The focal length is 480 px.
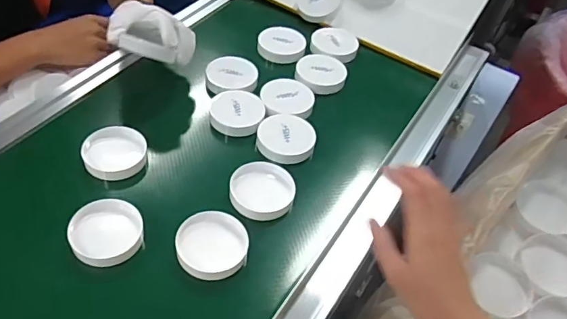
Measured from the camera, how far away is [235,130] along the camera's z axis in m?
0.647

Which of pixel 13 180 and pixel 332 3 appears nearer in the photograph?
pixel 13 180

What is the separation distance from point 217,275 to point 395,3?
0.587m

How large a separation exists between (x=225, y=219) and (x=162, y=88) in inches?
12.06

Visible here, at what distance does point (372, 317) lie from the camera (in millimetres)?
563

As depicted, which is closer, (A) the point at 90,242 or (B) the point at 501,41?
(A) the point at 90,242

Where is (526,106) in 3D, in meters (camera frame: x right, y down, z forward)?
(0.549, -0.120, 1.130)

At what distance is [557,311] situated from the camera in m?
0.558

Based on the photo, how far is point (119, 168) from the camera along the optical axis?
584mm

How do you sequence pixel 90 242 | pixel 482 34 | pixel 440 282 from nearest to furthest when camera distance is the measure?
pixel 440 282, pixel 90 242, pixel 482 34

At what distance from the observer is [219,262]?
51.2cm

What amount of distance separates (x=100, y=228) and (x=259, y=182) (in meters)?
0.192

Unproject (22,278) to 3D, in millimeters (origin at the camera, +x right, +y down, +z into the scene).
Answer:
(-351, 159, 610)

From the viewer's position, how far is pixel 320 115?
0.806m

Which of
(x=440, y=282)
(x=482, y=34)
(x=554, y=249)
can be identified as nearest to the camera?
(x=440, y=282)

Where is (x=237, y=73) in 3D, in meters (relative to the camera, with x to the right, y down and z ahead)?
(-0.071, -0.130, 0.721)

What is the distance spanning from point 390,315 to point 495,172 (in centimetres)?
25.4

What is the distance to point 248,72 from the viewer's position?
726 mm

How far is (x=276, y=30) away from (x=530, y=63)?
67.1 cm

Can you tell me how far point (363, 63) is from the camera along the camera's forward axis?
798 mm

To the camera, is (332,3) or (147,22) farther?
(332,3)

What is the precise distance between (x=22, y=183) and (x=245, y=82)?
13.77 inches

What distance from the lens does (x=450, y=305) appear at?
1.370 ft
